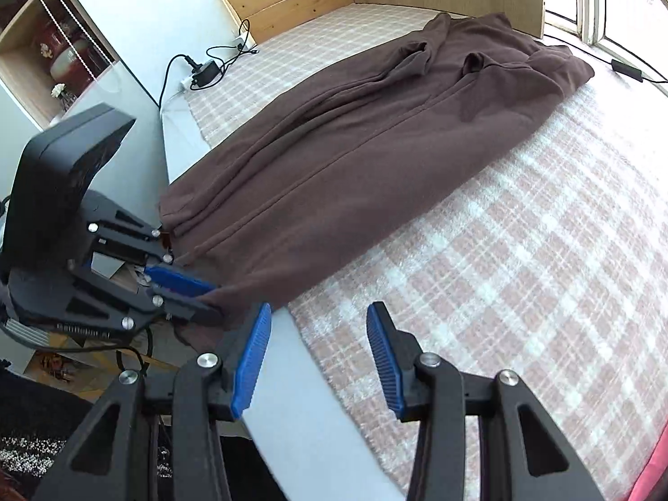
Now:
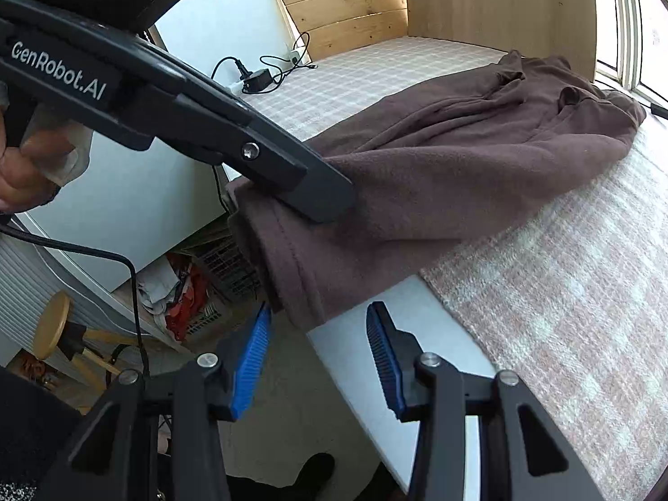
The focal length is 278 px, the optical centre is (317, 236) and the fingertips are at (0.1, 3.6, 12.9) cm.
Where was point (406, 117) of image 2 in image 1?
[285, 118]
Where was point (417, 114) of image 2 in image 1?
[296, 112]
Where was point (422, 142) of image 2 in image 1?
[297, 139]
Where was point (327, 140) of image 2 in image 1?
[221, 152]
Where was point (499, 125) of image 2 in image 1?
[383, 107]
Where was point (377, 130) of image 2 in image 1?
[259, 135]
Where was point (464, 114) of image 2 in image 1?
[345, 102]
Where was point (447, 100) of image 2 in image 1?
[331, 90]
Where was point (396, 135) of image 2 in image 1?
[275, 137]
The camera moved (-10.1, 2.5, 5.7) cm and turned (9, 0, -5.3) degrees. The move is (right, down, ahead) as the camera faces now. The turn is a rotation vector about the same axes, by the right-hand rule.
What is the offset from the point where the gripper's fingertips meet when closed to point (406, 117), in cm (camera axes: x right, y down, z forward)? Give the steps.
Match in image 1: (285, 118)
Lens distortion: too large to triangulate
Depth by eye ≈ 21.6 cm
Right of the camera ≈ 7.6 cm
Down from the camera ≈ -10.3 cm
Offset = (right, down, depth) − fingertips = (7.6, -10.3, 21.6) − (0.1, 3.6, 12.9) = (7.5, -13.9, 8.7) cm
Between the fingers? no
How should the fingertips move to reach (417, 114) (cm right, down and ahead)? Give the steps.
Match in image 1: (296, 112)
Lens distortion: too large to triangulate
Depth by eye ≈ 21.6 cm
Right of the camera ≈ 8.7 cm
Down from the camera ≈ -10.7 cm
Offset = (right, down, depth) − fingertips = (8.7, -10.7, 21.6) − (0.1, 3.6, 12.9) = (8.6, -14.3, 8.7) cm
Between the fingers? no
